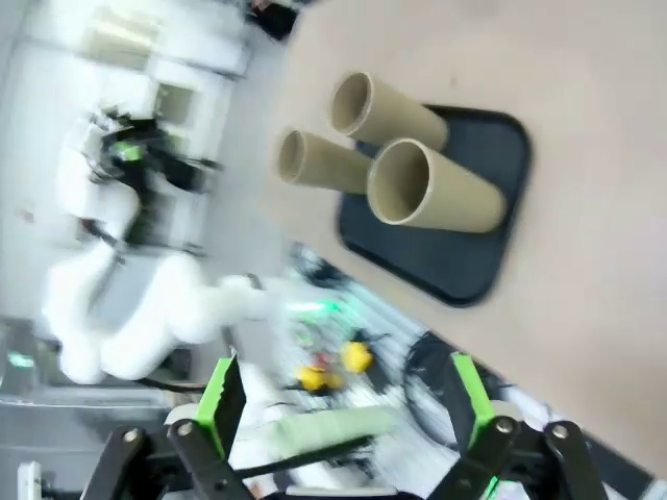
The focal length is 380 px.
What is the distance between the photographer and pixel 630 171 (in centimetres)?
30.5

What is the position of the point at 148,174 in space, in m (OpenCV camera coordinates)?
(-1.986, -0.940, 3.631)

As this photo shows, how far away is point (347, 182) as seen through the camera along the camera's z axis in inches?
23.32

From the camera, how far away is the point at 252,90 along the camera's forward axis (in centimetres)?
333.5

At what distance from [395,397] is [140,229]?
382.7 cm

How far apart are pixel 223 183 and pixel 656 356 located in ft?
12.749

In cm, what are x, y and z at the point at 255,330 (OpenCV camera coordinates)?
(-63.6, 55.0, 297.6)

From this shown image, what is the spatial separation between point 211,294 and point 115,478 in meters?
0.739

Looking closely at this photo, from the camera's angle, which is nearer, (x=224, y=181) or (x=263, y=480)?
(x=263, y=480)

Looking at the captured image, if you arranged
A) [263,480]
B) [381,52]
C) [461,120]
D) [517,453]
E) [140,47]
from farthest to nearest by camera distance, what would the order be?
[140,47] > [263,480] > [381,52] > [461,120] > [517,453]

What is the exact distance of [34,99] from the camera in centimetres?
262.6

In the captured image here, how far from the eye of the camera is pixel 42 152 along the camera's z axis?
9.413 feet

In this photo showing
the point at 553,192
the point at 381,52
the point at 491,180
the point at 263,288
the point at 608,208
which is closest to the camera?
the point at 608,208

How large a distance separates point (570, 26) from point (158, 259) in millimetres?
4158

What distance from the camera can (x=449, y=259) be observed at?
0.500 meters

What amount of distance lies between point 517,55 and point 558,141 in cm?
14.1

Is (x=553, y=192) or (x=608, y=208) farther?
(x=553, y=192)

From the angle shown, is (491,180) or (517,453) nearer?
(517,453)

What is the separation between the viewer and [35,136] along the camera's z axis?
109.14 inches

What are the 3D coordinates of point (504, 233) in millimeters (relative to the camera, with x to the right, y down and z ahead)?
(209, -35, 432)

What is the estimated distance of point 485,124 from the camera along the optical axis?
45.7 cm

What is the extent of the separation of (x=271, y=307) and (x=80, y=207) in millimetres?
512

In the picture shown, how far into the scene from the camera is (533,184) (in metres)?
0.405
